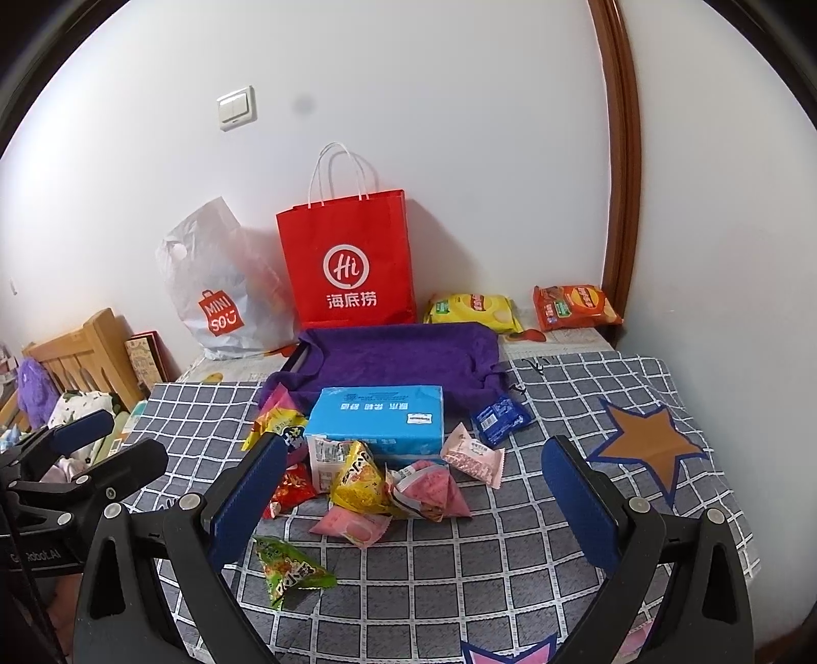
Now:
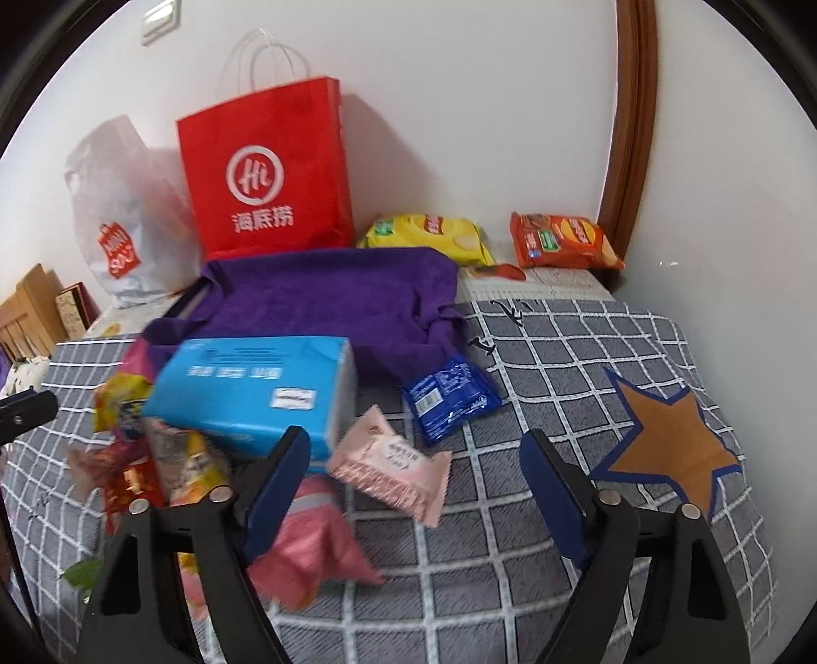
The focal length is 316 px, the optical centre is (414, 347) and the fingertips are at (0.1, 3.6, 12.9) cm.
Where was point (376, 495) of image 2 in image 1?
[466, 470]
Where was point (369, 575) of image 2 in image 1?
[467, 512]
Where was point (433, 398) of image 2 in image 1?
[491, 419]
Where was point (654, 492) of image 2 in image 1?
[630, 468]
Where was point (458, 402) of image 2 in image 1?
[506, 420]
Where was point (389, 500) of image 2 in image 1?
[473, 473]
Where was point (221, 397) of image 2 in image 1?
[370, 420]
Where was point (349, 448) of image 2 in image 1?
[449, 446]
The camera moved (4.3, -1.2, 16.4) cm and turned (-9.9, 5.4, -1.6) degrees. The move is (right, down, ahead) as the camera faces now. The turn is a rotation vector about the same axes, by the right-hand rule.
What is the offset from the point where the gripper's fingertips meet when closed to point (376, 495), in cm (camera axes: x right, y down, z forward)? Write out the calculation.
In image 1: (466, 470)
Lens distortion: small
Corrected for the turn = (466, 470) rotated by (9.9, -5.4, 1.6) degrees = (431, 410)
Parallax in y = 410 - 495 = -85 px
Pixels from centre = 410 - 347 = 63 px
Depth = (focal length * move down - pixels from centre * move ahead) / parallax = (316 * (-1.2) - 63 * 16.4) / (-85) = (-379.2 - 1033.2) / (-85) = -1412.4 / (-85) = 16.6 cm
Right of the camera ≈ -2.2 cm
Down from the camera ≈ 8.5 cm
From the fingertips = (right, down, depth) - fingertips = (-2.2, 8.5, 16.6) - (0.1, 3.6, 12.9) = (-2.3, 4.9, 3.7) cm
Would closing now pinch that exact spot? no
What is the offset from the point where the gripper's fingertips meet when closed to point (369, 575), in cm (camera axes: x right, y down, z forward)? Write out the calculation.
In image 1: (467, 512)
Lens distortion: too large to triangulate
Depth ≈ 13.5 cm
Right of the camera ≈ -2.4 cm
Down from the camera ≈ 12.2 cm
From the fingertips = (right, down, depth) - fingertips = (-2.4, 12.2, 13.5) - (0.1, 3.6, 12.9) = (-2.5, 8.6, 0.6) cm
Would closing now pinch that exact spot? no
